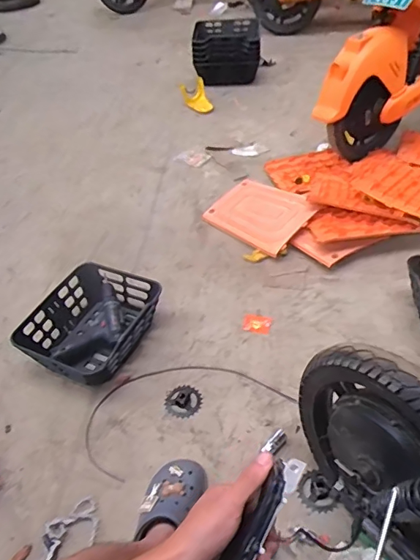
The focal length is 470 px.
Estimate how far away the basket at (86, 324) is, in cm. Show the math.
Edges: (126, 272), (51, 371)
True size: about 32.0 cm
Size in pixels = sqrt((126 - 51)^2 + (371 - 272)^2) = 124 px
Distance from the camera = focal length * true size / size in pixels = 470 * 32.0 / 124 = 121.3 cm
